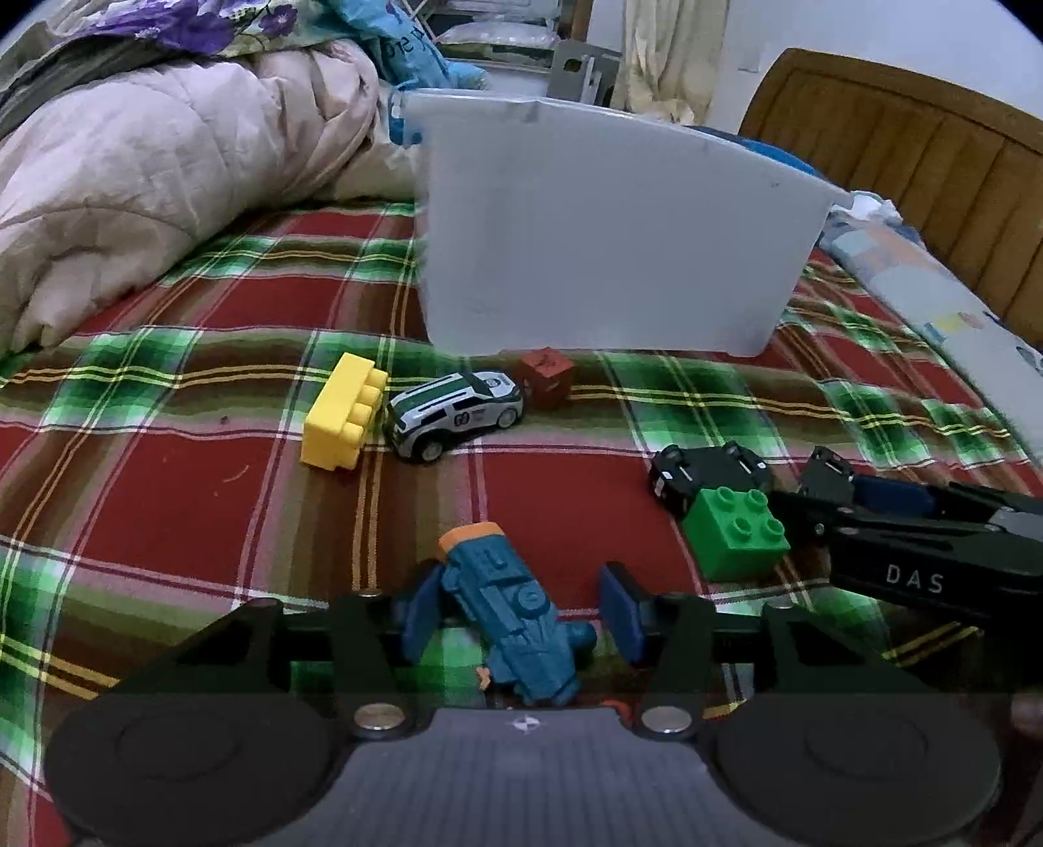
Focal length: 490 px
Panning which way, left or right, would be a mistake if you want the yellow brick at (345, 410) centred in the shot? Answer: Right.
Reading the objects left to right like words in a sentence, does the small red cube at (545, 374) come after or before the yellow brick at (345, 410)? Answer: After.
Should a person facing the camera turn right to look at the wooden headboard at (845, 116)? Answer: No.
